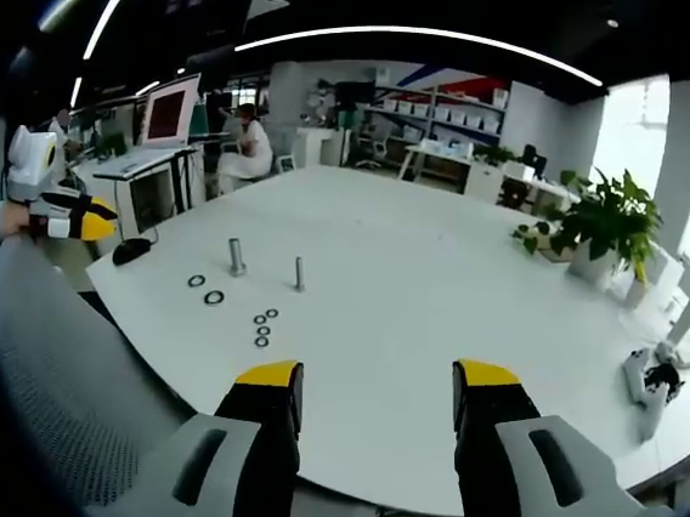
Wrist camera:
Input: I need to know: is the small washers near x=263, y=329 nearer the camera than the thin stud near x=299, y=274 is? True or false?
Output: True
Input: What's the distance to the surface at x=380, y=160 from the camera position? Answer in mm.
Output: The surface at x=380, y=160 has a depth from the camera of 4899 millimeters.
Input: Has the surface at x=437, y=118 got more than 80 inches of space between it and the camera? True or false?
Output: True
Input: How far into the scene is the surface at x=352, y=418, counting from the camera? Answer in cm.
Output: The camera sees the surface at x=352, y=418 at a depth of 24.3 centimeters.
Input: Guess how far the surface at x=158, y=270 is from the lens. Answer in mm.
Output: The surface at x=158, y=270 has a depth from the camera of 423 millimeters.
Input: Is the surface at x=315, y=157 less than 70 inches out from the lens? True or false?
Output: False
